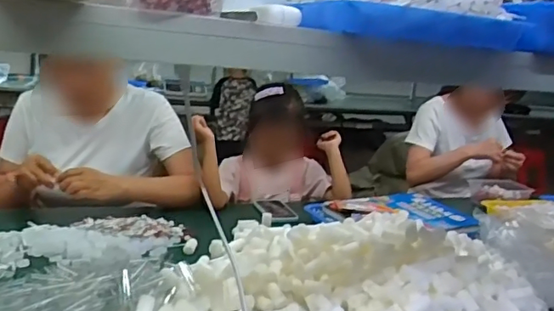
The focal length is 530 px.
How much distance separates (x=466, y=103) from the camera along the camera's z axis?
5.587 feet

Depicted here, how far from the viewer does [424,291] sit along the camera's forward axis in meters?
0.788

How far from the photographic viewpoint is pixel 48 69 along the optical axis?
4.280ft

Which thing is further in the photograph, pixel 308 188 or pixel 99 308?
pixel 308 188

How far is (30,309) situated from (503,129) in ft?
5.201

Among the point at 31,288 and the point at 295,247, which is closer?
the point at 31,288

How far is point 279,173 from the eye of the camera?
1428mm

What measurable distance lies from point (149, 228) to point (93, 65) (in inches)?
18.95

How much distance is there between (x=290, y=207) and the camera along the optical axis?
1.388 metres

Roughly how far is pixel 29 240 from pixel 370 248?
64.6 centimetres

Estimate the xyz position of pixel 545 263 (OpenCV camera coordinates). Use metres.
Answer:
(0.515, 0.208, 1.002)

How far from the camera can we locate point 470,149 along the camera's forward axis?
1.658m

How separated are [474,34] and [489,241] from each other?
70.7cm

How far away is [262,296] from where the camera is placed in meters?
0.825

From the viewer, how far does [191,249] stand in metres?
1.056

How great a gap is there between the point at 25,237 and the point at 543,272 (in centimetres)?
98.2

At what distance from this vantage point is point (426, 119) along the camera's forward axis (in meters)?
1.749

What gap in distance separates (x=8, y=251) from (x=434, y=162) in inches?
50.16

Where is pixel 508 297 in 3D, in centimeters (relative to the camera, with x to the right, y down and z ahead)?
(38.9, 23.9, 88.1)

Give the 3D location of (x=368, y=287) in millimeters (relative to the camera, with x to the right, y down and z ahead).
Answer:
(139, 201, 807)

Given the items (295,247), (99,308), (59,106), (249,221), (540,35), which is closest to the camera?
(540,35)

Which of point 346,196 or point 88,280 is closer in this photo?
point 88,280

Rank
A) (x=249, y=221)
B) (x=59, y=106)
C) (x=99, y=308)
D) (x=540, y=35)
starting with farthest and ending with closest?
(x=59, y=106) → (x=249, y=221) → (x=99, y=308) → (x=540, y=35)
